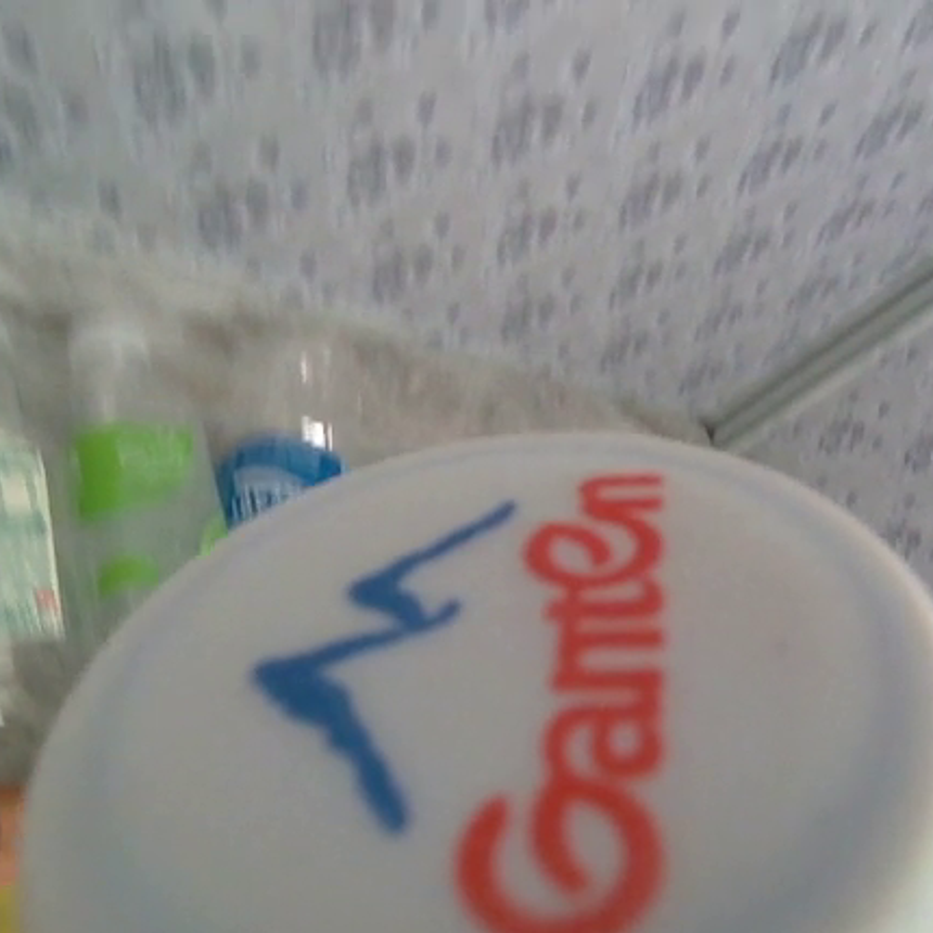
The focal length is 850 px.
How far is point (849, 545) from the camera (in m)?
0.079
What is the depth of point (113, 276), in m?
0.443
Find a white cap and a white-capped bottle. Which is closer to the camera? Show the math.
White cap: pixel (550, 736), depth: about 6.5 cm
White-capped bottle: pixel (146, 478), depth: about 33.3 cm
Depths: 6.5 < 33.3
Answer: white cap
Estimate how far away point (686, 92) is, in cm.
50.0
